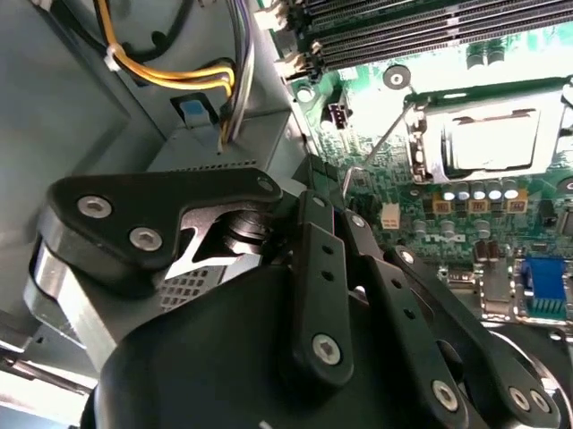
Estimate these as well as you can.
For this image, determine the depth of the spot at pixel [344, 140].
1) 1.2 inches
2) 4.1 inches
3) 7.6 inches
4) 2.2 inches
3) 7.6 inches

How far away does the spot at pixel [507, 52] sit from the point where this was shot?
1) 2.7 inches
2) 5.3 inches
2) 5.3 inches

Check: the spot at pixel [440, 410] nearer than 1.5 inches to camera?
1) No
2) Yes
1) No

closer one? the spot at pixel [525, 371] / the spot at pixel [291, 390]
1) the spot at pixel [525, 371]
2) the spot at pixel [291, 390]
2) the spot at pixel [291, 390]

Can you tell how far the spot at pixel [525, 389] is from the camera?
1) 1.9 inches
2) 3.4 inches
2) 3.4 inches

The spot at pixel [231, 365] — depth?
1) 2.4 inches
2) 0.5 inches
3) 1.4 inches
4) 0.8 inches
1) 2.4 inches

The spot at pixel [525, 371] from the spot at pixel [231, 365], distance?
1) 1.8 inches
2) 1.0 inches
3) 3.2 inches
3) 3.2 inches

